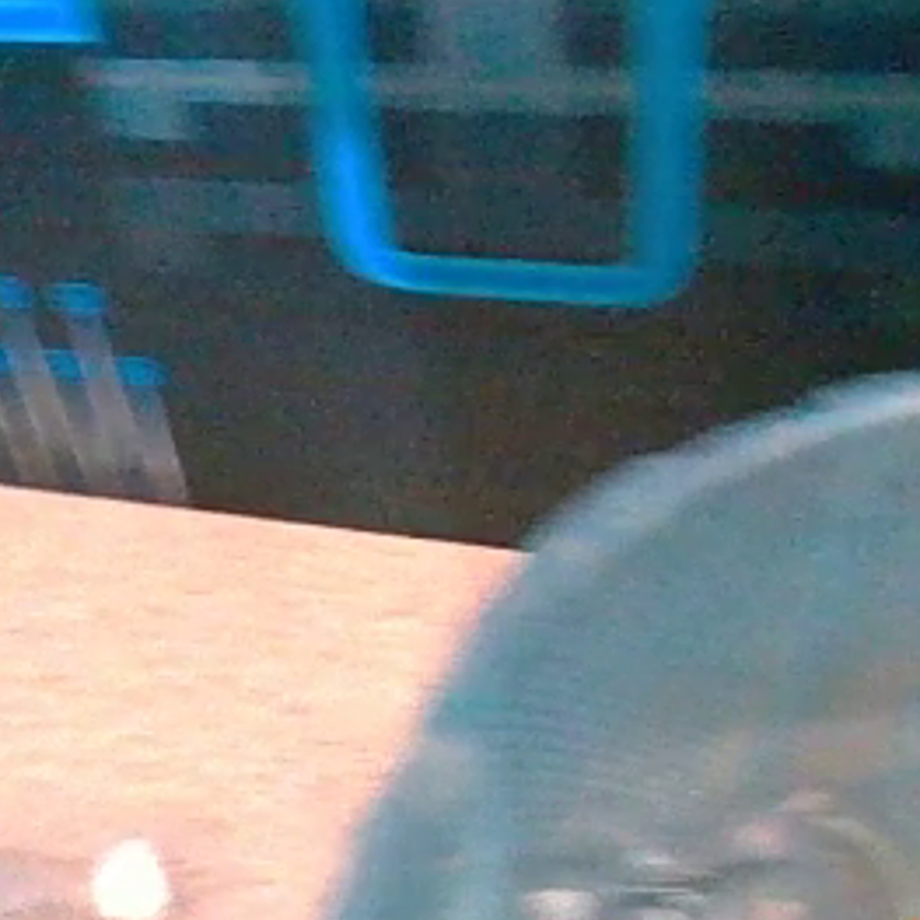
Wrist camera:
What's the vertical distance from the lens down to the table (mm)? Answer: 467
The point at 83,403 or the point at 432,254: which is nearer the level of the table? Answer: point at 83,403
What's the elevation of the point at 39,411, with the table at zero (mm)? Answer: 52
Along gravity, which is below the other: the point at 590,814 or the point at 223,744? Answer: point at 223,744
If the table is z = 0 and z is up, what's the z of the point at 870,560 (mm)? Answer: 249
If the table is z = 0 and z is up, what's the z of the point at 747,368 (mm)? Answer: 116
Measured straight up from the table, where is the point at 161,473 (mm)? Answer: 21
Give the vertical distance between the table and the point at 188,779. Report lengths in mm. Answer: 0
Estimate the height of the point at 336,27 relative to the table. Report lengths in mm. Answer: 250
